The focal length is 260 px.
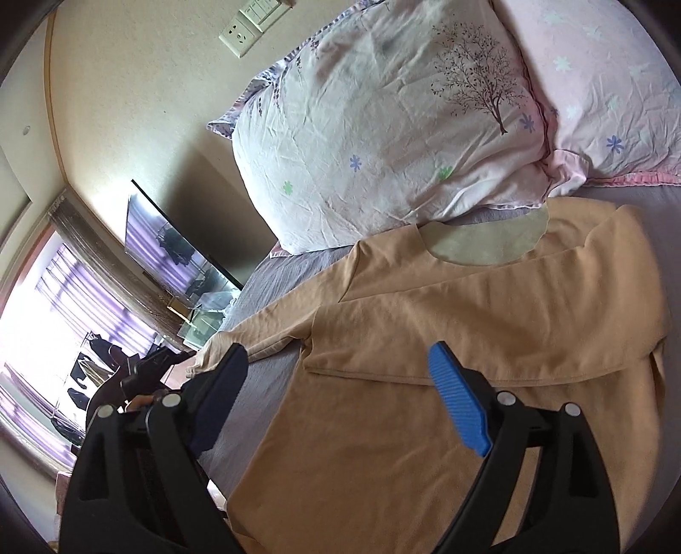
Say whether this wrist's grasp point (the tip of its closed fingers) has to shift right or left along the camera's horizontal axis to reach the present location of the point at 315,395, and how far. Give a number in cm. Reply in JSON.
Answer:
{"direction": "left", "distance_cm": 2.7}

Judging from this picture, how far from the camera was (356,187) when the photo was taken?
342 millimetres

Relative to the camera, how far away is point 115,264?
2.32m

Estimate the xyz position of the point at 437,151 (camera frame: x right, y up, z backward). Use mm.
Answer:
(118, 152, -267)

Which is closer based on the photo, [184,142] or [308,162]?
[308,162]

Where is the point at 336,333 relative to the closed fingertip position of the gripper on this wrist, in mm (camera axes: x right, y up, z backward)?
(-3, -30, -189)

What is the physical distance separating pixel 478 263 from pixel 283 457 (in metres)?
0.31

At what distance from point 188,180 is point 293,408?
85.3 centimetres

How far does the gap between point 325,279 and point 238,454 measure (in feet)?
0.98

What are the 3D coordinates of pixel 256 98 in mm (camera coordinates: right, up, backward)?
(-149, 328, -375)

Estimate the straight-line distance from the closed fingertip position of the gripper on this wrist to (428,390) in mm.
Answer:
128

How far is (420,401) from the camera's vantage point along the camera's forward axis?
20.5 centimetres

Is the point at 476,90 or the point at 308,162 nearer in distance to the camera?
the point at 476,90

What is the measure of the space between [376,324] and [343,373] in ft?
0.22

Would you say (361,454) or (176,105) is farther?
(176,105)

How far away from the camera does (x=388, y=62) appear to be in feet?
0.72

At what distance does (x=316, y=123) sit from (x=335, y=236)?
0.19 m

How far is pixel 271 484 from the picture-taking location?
21.9 cm

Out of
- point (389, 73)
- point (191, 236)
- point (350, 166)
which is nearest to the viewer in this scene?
point (389, 73)

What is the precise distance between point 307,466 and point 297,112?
0.44 meters

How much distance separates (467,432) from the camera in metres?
0.07

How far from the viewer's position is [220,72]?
0.42 meters

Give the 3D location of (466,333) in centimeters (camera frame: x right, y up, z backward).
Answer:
(12.0, -5.1, -22.0)

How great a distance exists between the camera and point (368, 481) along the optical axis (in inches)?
6.94

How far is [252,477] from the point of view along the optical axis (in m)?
0.23

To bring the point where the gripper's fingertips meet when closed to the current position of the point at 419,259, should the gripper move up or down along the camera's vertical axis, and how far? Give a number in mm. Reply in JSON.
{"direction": "up", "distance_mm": 62}

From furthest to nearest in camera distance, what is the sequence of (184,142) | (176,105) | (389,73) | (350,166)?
(184,142), (176,105), (350,166), (389,73)
